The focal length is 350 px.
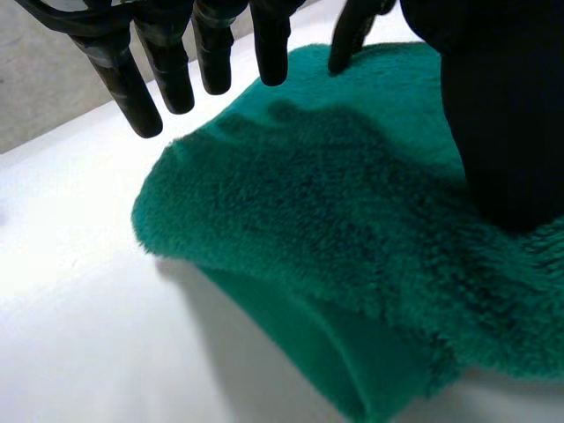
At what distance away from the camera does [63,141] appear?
0.511 m

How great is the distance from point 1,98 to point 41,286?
0.558m

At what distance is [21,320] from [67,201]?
0.143m

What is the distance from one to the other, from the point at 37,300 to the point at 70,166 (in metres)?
0.234

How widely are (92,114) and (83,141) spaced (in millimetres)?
183

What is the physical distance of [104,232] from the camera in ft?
0.795

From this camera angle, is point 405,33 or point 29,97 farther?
point 29,97

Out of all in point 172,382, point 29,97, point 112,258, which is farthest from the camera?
point 29,97

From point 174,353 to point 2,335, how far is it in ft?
0.354

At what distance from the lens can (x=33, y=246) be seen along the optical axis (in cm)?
25.9

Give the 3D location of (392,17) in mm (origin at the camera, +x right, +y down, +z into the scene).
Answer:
(138, -249, 432)

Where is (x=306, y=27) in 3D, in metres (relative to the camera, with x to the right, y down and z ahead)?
(0.038, -0.307, 0.565)

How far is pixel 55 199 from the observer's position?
1.049 feet

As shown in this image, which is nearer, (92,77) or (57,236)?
(57,236)

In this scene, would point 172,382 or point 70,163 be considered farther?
point 70,163

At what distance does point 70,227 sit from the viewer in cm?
26.4

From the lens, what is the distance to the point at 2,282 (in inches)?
9.09

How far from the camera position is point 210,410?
0.449ft

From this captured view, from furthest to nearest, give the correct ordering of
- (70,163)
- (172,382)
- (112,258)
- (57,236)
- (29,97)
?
(29,97) → (70,163) → (57,236) → (112,258) → (172,382)

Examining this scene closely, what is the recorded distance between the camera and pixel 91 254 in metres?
0.226

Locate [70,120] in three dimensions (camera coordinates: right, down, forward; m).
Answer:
(-0.403, -0.179, 0.649)

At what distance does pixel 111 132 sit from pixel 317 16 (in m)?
0.420

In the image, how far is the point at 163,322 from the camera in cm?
17.2
